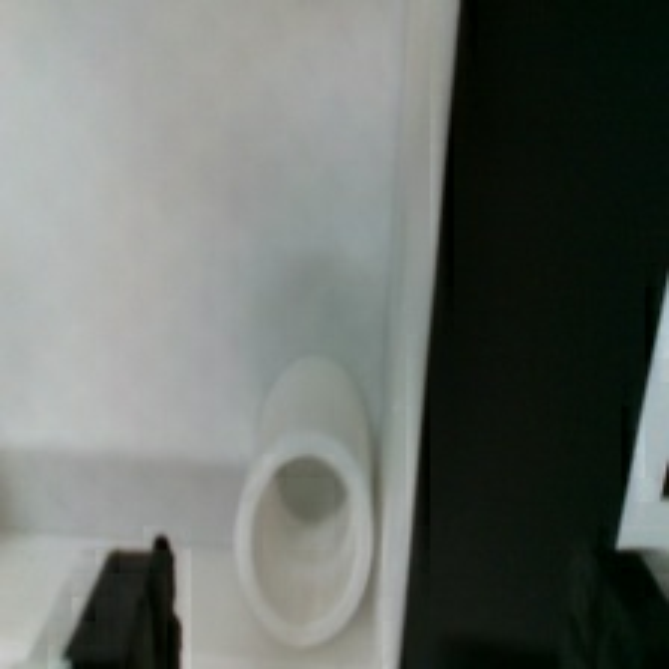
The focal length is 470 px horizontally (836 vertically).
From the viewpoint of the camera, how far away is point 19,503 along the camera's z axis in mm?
143

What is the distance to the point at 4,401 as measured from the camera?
137 mm

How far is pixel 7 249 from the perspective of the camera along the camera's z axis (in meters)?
0.129

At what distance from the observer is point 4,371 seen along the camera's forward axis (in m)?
0.135

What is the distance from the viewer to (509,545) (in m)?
0.151

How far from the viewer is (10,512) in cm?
14.3
